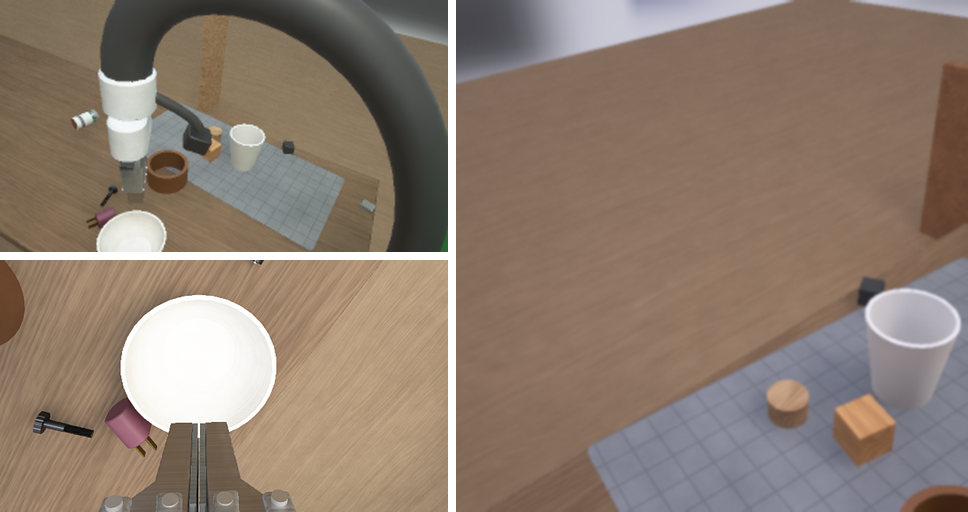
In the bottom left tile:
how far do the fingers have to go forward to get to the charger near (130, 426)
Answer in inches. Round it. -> 5 in
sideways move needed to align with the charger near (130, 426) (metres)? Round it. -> left 0.06 m
